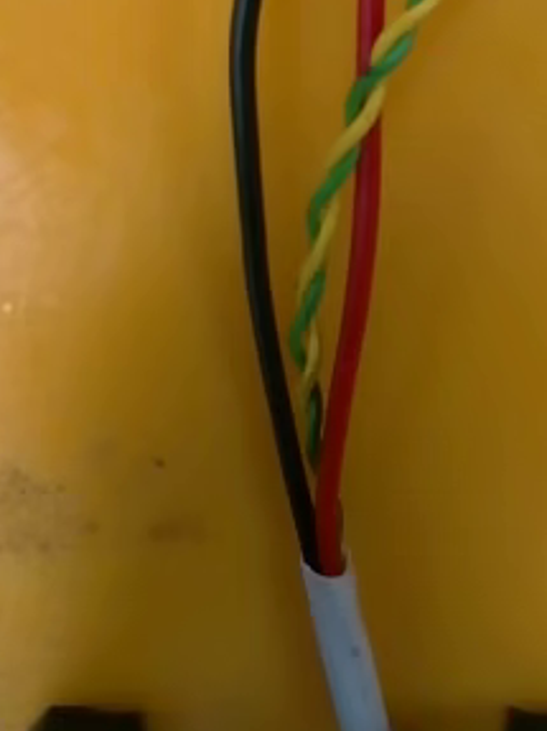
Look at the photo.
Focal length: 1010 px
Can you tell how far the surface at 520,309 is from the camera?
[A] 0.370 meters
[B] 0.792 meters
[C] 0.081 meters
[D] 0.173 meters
C
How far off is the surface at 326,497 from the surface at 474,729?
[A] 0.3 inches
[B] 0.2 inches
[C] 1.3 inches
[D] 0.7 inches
C
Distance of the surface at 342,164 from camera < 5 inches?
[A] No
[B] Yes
B
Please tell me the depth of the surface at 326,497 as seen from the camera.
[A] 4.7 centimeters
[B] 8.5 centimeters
B
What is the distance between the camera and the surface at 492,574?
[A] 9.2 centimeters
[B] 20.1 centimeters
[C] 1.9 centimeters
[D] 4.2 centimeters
A
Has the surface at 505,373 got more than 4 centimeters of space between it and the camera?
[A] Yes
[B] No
A
